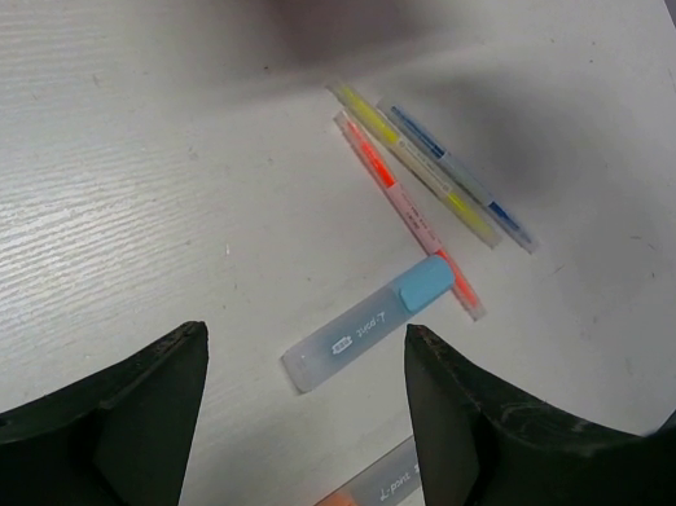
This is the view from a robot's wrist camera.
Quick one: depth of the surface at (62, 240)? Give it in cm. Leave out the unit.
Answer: 21.1
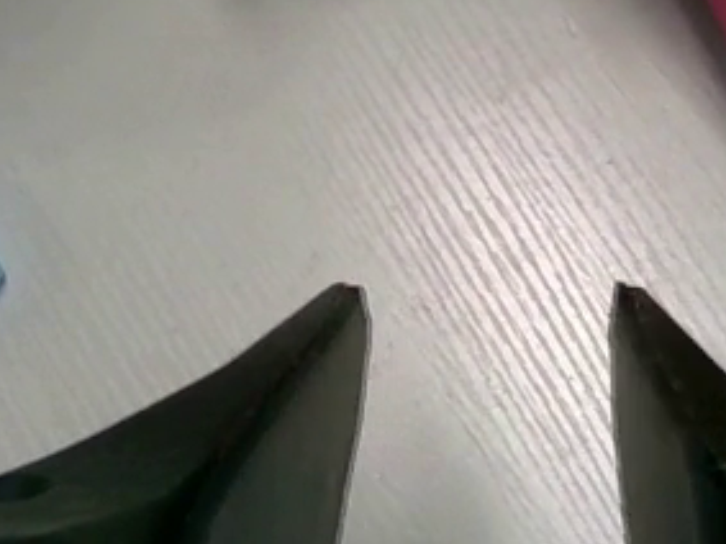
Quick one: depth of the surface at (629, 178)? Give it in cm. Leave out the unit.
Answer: 28.3
